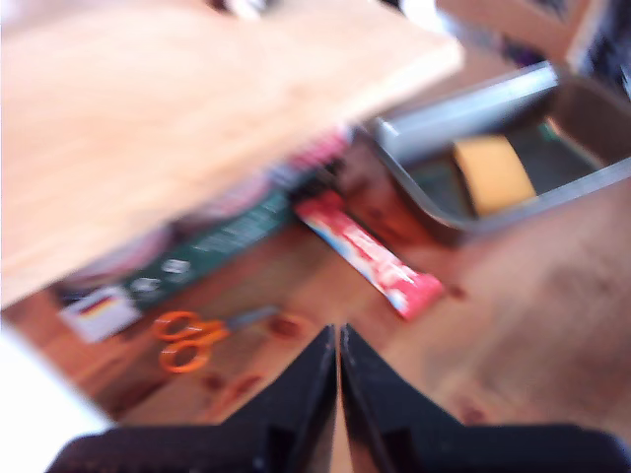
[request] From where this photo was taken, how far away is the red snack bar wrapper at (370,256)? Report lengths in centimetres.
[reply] 39.0
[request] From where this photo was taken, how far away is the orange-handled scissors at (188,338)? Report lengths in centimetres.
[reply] 35.6
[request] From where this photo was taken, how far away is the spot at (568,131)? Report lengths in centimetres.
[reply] 50.8
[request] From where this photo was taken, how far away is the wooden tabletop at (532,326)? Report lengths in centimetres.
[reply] 36.5
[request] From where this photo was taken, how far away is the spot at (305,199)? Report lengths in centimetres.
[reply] 43.1
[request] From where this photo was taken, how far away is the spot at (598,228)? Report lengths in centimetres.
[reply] 43.2
